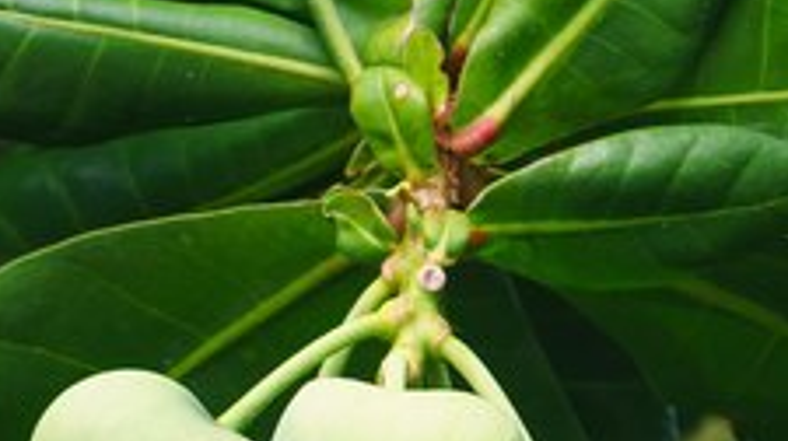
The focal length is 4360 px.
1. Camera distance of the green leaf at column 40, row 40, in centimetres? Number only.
142.8
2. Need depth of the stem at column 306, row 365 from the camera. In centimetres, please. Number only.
131.2
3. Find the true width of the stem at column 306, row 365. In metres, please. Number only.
0.008
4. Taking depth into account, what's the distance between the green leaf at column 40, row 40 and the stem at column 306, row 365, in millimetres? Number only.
184
